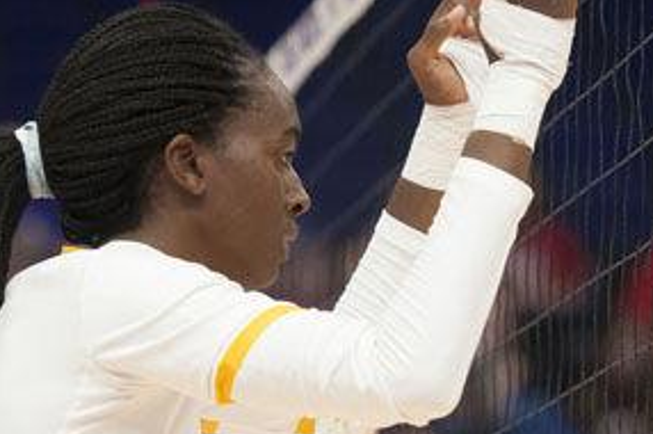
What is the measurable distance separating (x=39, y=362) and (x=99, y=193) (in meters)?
0.28

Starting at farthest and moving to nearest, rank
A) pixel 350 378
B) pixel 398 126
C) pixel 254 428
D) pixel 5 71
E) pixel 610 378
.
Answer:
pixel 5 71, pixel 398 126, pixel 610 378, pixel 254 428, pixel 350 378

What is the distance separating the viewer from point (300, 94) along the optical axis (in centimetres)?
992

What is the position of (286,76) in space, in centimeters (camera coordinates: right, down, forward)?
(-7, -24, 869)

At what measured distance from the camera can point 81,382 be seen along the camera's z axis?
16.4 feet

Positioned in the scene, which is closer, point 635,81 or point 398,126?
point 635,81

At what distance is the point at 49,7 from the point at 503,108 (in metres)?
22.5

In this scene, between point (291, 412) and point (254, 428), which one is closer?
point (291, 412)

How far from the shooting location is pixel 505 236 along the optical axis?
4837mm

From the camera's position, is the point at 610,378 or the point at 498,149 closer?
the point at 498,149

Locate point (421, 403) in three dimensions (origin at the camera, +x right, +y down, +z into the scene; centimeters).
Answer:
(9, 17, 469)

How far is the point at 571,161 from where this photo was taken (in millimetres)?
7349

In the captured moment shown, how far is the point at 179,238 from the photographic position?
17.1 feet

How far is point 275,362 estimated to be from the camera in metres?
4.72

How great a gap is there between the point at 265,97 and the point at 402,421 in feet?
1.85

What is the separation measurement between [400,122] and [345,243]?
1.64ft

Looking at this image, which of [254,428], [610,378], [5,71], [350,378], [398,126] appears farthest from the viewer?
[5,71]

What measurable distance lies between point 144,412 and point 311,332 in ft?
1.28

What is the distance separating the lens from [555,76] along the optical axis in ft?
16.6

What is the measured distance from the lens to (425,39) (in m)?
5.72

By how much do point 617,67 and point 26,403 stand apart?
1.42 meters

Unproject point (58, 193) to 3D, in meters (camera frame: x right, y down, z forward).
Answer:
(-0.29, -0.03, 5.35)

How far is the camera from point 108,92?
5.25m
